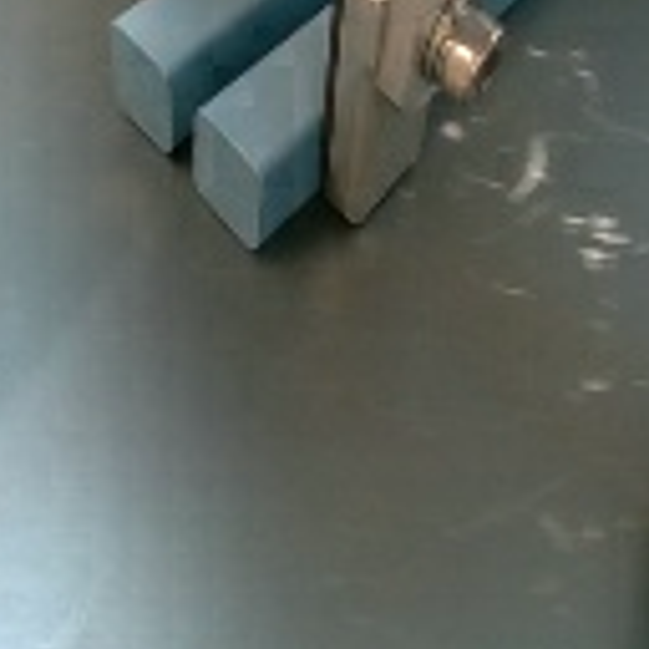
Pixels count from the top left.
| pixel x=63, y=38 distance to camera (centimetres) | 15.0 |
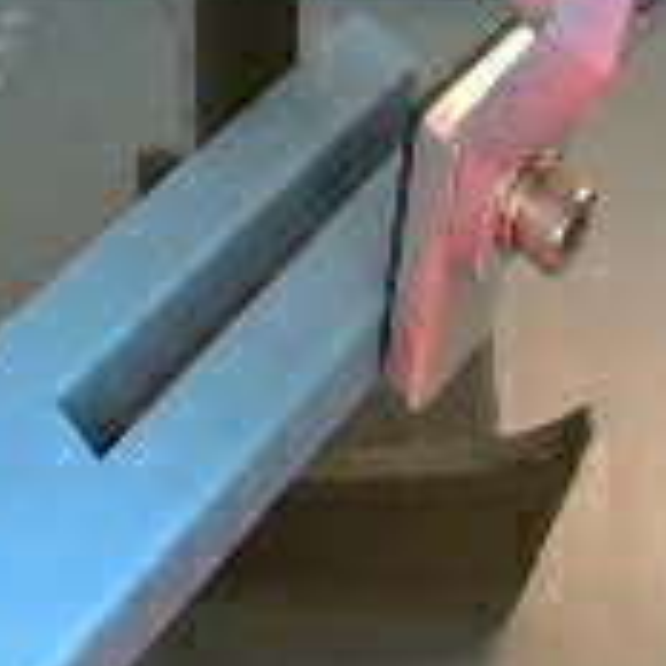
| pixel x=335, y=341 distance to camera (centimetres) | 14.2 |
